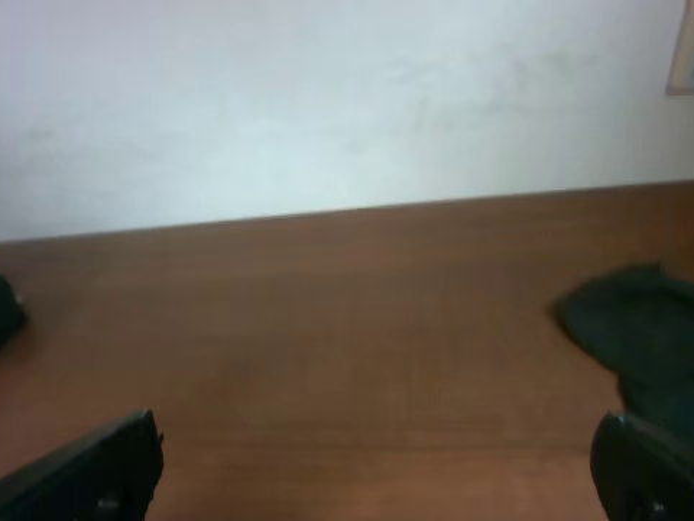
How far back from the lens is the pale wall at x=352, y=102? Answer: roughly 63.0 centimeters
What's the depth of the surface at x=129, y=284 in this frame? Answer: roughly 66.6 centimeters
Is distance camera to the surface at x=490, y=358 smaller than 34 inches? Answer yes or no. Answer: yes
